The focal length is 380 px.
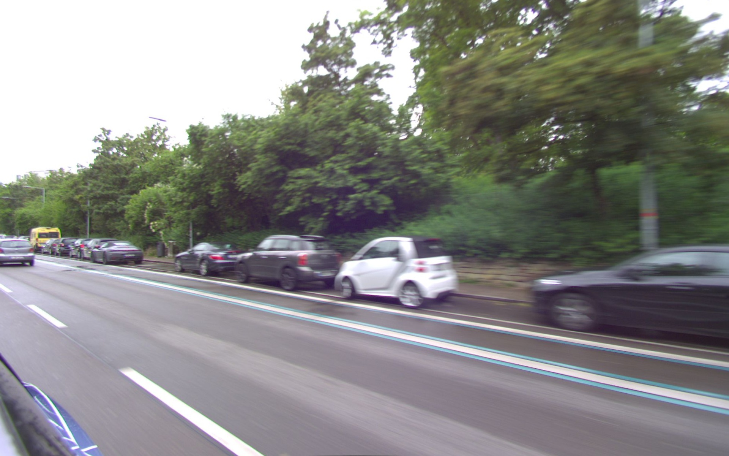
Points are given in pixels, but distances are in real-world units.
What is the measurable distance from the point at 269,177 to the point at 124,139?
36.2 metres

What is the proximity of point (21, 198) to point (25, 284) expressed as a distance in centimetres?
7549

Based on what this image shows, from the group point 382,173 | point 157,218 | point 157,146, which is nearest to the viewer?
point 382,173

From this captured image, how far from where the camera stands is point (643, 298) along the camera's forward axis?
18.8 feet

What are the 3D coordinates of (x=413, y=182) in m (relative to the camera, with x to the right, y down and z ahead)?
(2.02, -1.57, 14.03)

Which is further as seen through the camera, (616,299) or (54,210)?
(54,210)

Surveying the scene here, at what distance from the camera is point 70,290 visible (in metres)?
10.7

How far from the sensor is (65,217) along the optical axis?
4535cm

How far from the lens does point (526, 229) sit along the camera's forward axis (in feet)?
36.8

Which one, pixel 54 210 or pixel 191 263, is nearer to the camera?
pixel 191 263

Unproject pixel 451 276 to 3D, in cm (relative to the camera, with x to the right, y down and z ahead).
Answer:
(219, 114, 897)

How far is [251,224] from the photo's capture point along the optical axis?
1024 inches

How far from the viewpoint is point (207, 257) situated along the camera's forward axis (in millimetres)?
14508

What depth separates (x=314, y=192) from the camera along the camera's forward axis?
52.3 ft

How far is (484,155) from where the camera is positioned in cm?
2459

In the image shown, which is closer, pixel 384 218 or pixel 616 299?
pixel 616 299

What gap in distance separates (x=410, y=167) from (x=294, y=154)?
6684 millimetres

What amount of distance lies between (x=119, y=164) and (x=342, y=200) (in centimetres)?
2790

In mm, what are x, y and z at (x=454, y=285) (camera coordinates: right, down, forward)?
(2209, 1317, 8758)

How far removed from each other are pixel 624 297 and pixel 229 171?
1773cm

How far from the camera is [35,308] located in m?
7.87

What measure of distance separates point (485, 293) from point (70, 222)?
159ft

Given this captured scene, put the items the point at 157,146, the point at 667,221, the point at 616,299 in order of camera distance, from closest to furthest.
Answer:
the point at 616,299 < the point at 667,221 < the point at 157,146
